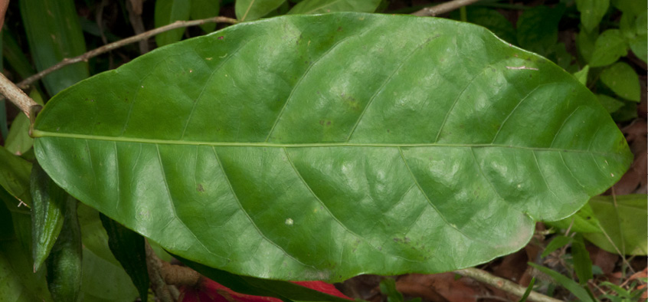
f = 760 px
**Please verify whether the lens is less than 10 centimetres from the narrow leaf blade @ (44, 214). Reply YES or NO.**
NO

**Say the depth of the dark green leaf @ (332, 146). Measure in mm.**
291 millimetres

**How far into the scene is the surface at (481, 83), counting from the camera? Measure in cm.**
28.8 centimetres

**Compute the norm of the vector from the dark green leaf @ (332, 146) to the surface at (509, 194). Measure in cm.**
7.1 centimetres

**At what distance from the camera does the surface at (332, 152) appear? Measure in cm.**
29.1 centimetres

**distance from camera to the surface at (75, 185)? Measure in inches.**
11.2 inches

